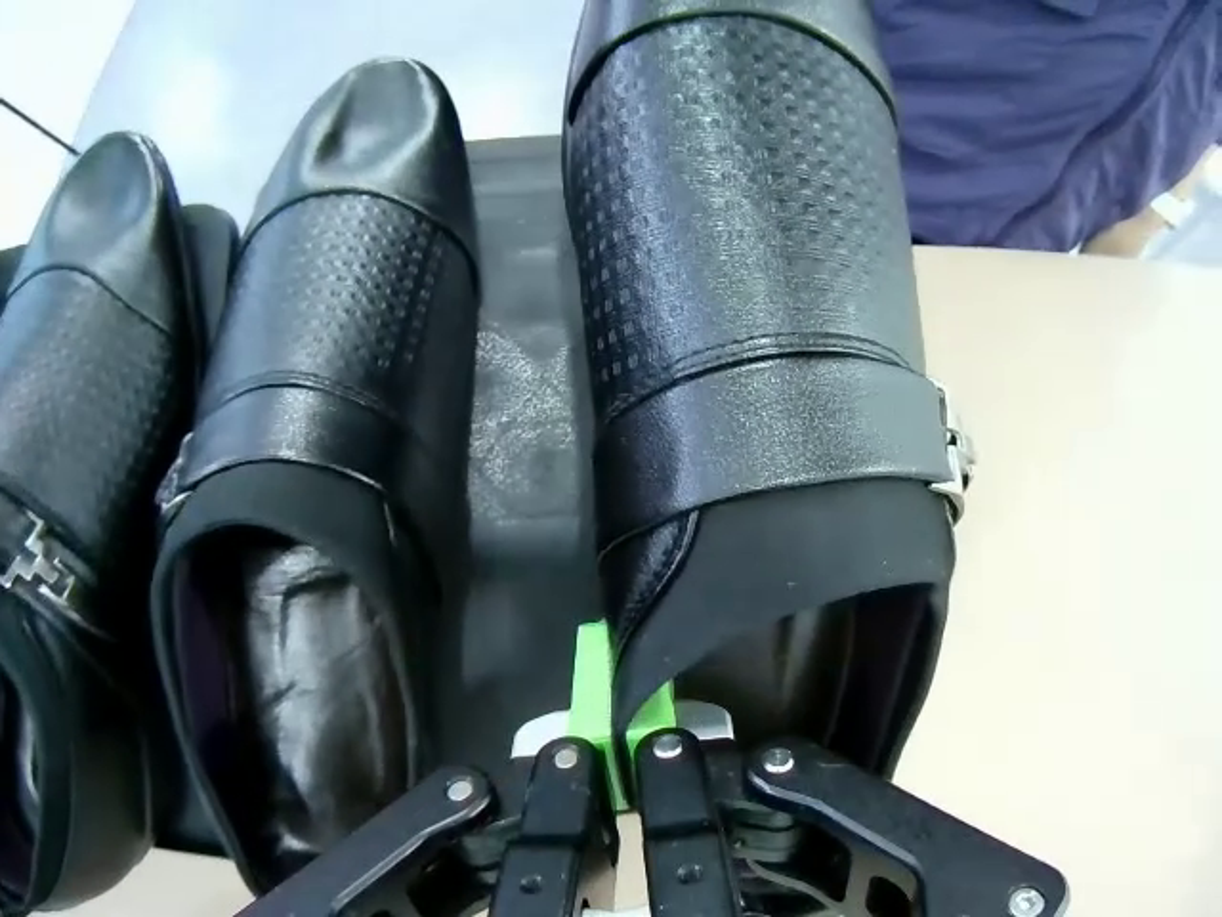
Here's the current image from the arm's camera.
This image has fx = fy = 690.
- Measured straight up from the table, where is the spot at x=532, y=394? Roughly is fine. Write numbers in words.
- Ten centimetres.
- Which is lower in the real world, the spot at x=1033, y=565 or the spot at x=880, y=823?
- The spot at x=1033, y=565.
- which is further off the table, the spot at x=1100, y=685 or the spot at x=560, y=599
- The spot at x=560, y=599.
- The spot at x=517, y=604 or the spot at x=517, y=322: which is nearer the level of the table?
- The spot at x=517, y=604.
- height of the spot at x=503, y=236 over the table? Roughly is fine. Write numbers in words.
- Eleven centimetres.
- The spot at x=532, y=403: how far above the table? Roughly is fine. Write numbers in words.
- Nine centimetres.
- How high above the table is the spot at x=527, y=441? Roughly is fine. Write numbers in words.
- Nine centimetres.
